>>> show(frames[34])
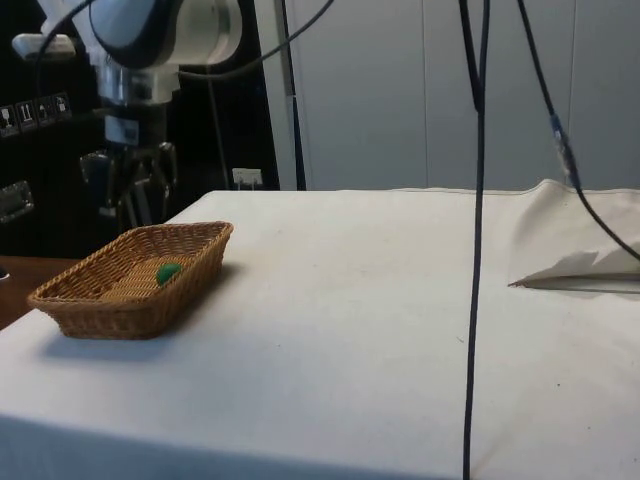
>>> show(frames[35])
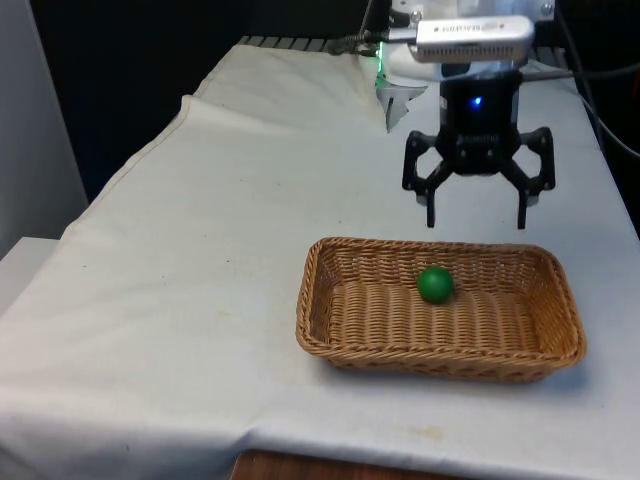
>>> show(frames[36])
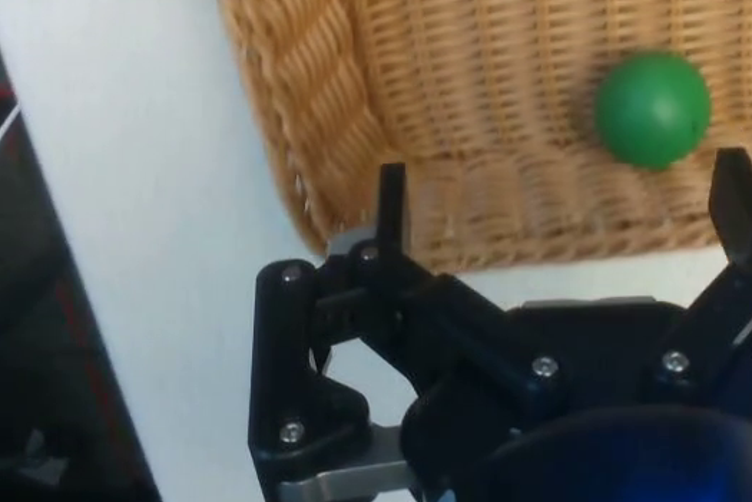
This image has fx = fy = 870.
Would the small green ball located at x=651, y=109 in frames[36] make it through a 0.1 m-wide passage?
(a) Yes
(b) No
a
